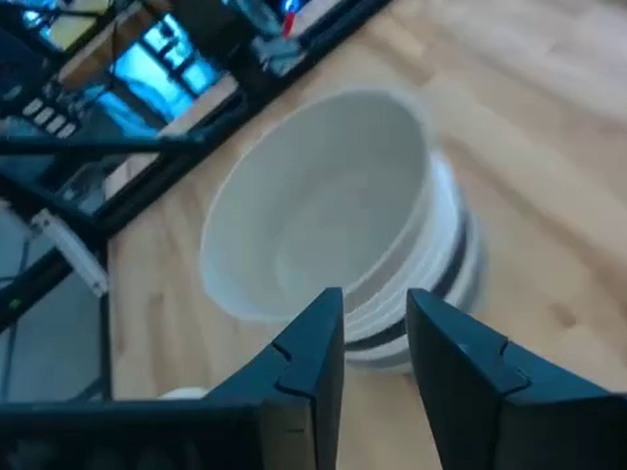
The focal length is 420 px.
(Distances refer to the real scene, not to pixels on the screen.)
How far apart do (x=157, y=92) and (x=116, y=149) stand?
1.218m

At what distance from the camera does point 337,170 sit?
321 mm

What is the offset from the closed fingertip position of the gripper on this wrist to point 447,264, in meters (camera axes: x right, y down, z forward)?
(0.060, -0.001, 0.135)

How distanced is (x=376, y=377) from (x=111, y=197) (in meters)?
0.591

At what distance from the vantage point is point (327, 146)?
0.315 m

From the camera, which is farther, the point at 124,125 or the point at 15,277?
the point at 124,125

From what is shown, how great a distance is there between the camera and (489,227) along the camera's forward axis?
36.3 centimetres

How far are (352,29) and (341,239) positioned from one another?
0.458 m

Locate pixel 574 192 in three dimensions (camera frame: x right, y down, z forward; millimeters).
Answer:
(216, -35, 336)

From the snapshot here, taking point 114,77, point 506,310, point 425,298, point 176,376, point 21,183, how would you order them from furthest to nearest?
point 114,77 > point 21,183 > point 176,376 > point 506,310 > point 425,298

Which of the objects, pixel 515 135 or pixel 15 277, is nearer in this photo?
pixel 515 135

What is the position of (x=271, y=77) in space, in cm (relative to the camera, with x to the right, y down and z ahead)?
(-6.3, -24.1, 65.6)

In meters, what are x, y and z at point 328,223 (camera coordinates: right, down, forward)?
(0.012, -0.008, 0.324)

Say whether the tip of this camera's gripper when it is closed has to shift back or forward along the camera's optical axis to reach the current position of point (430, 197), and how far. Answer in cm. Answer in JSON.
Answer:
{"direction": "forward", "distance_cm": 12.0}

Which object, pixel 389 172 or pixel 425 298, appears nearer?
pixel 425 298

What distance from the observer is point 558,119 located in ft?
1.237

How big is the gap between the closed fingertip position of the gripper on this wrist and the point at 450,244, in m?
0.150

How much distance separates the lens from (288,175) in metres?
0.326

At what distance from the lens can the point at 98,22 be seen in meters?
1.565

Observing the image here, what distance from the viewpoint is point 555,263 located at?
31.7cm

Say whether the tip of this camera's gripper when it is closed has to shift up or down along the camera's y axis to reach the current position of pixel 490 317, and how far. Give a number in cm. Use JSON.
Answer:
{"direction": "down", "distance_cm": 4.7}

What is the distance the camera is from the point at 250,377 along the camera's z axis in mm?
63

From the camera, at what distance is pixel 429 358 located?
87 mm

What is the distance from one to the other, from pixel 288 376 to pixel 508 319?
0.300m

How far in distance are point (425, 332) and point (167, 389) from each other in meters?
0.455

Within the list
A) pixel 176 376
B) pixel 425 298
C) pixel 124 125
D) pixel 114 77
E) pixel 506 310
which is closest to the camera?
pixel 425 298

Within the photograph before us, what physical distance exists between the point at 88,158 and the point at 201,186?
0.159m
